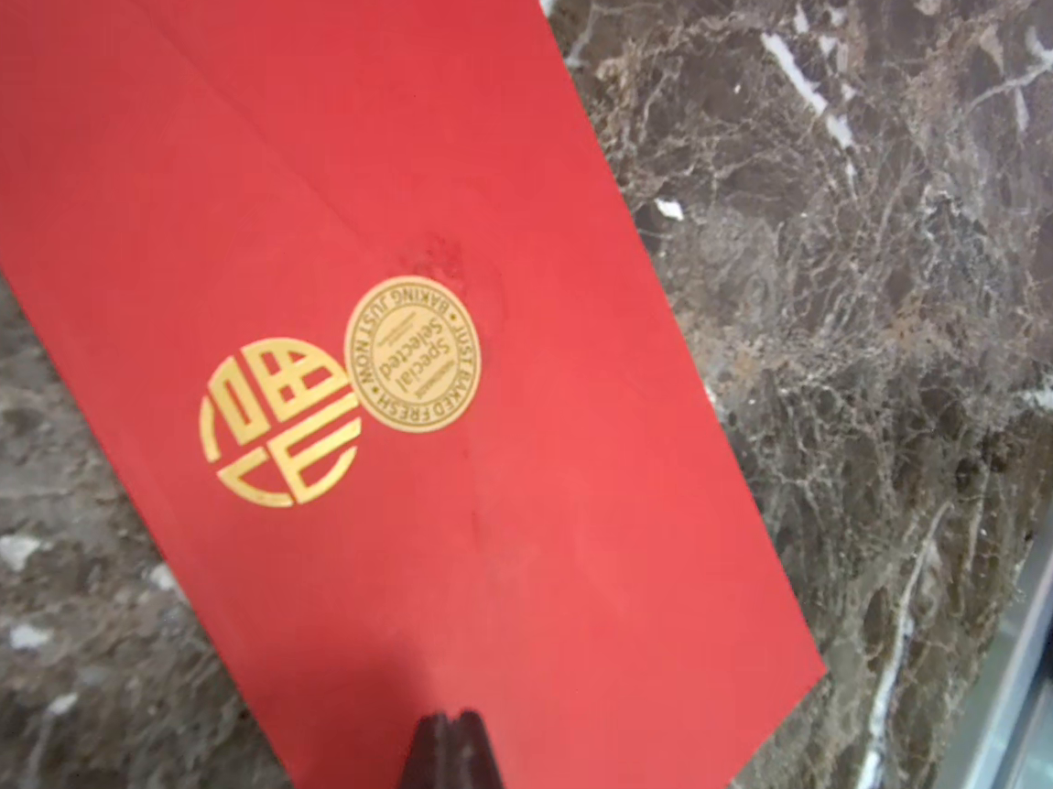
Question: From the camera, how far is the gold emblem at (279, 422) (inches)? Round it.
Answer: approximately 4 inches

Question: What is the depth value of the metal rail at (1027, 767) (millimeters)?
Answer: approximately 182 millimeters

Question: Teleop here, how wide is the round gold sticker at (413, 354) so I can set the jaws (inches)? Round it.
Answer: approximately 1 inch

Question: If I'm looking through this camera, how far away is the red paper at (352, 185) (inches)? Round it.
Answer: approximately 4 inches

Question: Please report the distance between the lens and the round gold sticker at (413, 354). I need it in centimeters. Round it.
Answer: approximately 11 centimeters

